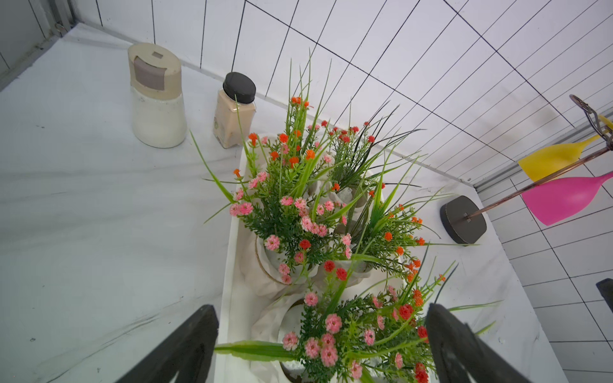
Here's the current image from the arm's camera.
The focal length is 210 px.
(1) How much distance separates the camera from the surface at <432, 310>? I need it in inches.
Solution: Approximately 3.5 inches
(2) Is the surface at <486, 112> less than 17 inches out from the lens?
Solution: No
(3) I'm wondering how far the surface at <433, 29> is from the surface at <111, 32>. I need it in inches.
Solution: Approximately 22.2 inches
